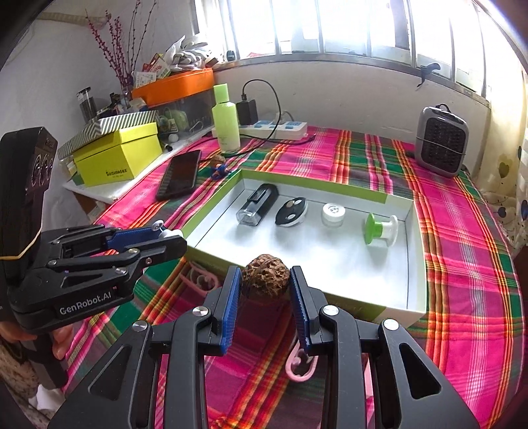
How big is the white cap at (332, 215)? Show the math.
Physical size ≈ 2.6 cm
Edge pixels: (321, 213), (344, 217)
Apparent size = √((344 - 321)² + (217 - 213)²) = 23 px
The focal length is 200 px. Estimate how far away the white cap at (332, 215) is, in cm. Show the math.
Depth = focal length · physical size / apparent size = 200 · 2.6 / 23 = 22.6 cm
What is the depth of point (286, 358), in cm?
13.3
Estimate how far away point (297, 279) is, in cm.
10.2
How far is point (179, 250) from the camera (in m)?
0.148
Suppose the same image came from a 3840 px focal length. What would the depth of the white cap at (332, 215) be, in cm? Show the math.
Depth = focal length · physical size / apparent size = 3840 · 2.6 / 23 = 434.1 cm
